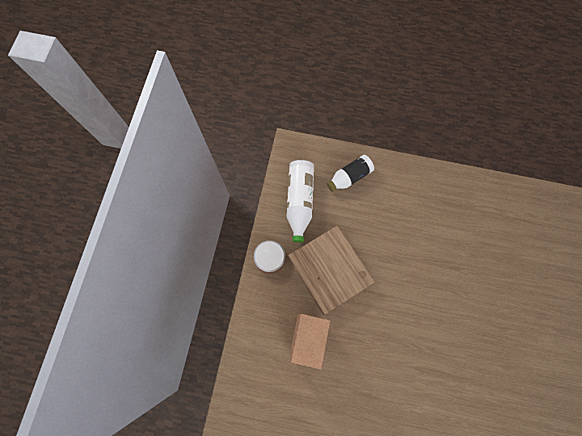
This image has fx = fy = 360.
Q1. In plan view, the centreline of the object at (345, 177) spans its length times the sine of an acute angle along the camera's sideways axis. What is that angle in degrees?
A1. 53

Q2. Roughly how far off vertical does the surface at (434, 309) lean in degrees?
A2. 90

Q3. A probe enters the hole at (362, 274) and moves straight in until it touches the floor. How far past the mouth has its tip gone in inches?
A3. 0.2

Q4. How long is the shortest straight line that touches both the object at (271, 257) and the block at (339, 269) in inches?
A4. 0.3

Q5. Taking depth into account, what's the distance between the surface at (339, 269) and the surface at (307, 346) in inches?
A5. 10.0

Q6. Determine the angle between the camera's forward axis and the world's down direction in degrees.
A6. 15

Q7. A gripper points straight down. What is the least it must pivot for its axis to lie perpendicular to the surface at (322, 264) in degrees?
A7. 0

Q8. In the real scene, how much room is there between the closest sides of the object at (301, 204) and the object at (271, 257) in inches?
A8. 1.2

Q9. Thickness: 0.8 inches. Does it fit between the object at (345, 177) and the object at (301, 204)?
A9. Yep.

